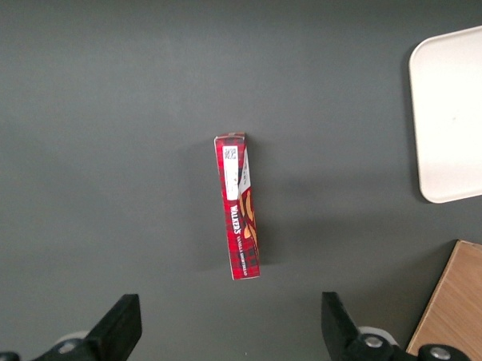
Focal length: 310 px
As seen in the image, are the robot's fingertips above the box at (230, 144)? no
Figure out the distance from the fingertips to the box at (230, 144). 282mm
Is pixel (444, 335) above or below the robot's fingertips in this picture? below
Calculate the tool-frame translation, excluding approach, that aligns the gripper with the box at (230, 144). left 15mm and up 78mm
